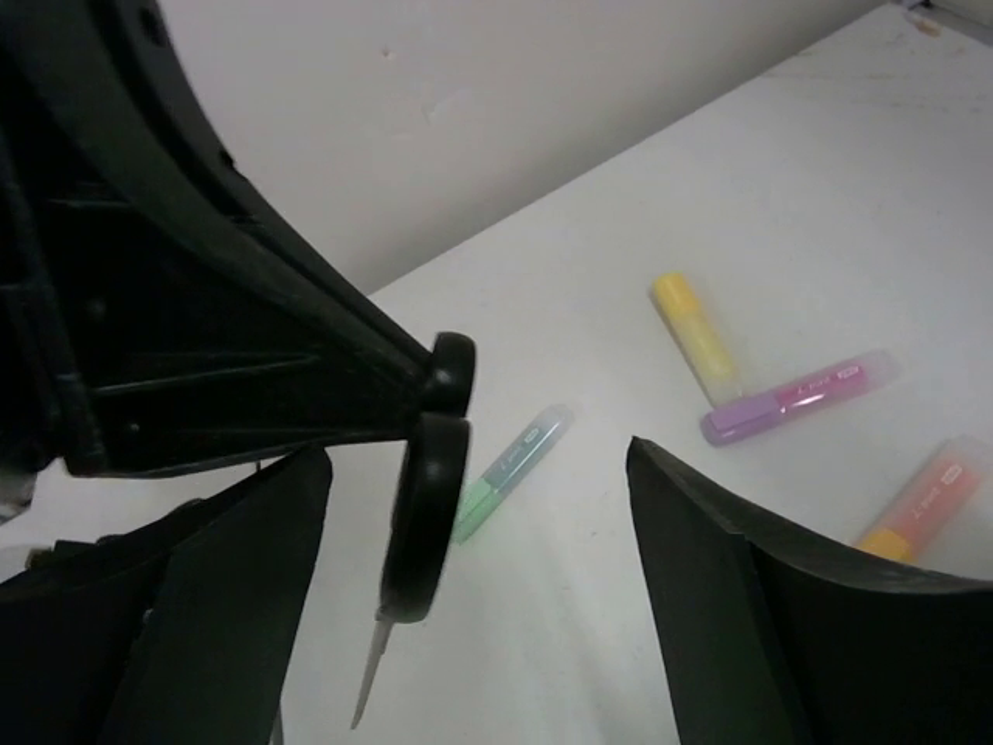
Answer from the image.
> If a robot wrongly reported which side of the green highlighter near x=477, y=503 the orange highlighter near x=953, y=474 is on, what did it report, right or left?
1. right
2. left
2
> If you pan a magnifier downward starting at the photo's top edge, which of the orange highlighter near x=953, y=474 or the yellow highlighter near x=705, y=353 does it pass over first?
1. the orange highlighter
2. the yellow highlighter
2
> If image x increased to the left instead, would the x of the yellow highlighter near x=705, y=353 minus the x of the orange highlighter near x=953, y=474 be negative or positive?
1. negative
2. positive
2
> Which side of the yellow highlighter near x=705, y=353, right or left in the camera view, faces away from the green highlighter near x=477, y=503?
1. right
2. left
1
